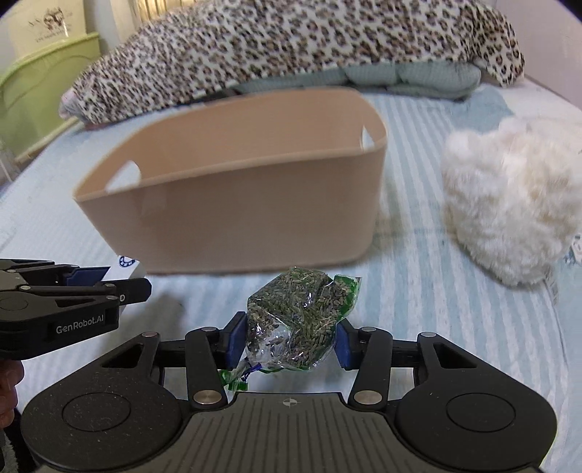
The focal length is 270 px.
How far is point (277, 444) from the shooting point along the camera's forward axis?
0.144ft

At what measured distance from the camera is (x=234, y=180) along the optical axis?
0.553 feet

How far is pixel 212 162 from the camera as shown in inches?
14.37

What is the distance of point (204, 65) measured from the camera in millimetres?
566

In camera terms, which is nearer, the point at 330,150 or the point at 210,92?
the point at 330,150

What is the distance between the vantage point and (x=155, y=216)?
0.195m

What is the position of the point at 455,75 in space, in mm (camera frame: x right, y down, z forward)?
(425, -462, 487)

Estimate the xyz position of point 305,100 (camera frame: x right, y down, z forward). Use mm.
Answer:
(18, -194, 301)

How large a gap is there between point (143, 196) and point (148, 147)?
0.200 m

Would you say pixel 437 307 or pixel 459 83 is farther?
pixel 459 83

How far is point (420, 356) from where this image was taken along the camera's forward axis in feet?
0.259

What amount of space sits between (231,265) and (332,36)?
23.38 inches

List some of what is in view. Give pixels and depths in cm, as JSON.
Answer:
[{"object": "fluffy white plush", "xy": [509, 207], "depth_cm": 17.2}]

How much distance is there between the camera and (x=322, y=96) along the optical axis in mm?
295

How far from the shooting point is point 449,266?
23.0 cm

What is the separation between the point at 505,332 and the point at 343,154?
0.669 ft

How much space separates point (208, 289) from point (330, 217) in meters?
0.133

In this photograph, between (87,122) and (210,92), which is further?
(87,122)
